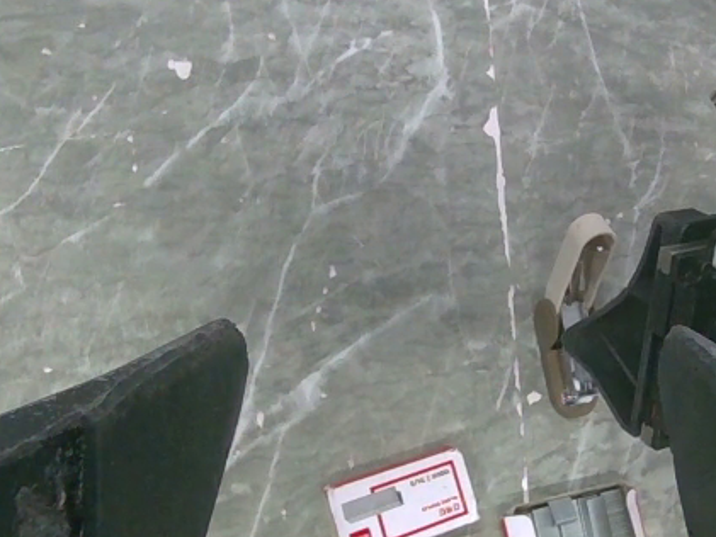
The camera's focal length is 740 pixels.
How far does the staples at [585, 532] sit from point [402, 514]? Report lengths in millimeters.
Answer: Straight line: 102 mm.
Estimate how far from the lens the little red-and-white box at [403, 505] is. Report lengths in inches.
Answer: Looks like 13.9 in.
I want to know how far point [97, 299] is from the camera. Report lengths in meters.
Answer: It's about 0.368 m away.
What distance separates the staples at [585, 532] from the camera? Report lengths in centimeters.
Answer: Close to 37.2 cm.
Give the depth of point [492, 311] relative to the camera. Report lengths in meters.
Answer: It's roughly 0.406 m from the lens.
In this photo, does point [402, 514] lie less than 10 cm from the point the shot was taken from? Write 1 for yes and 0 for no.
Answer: 0
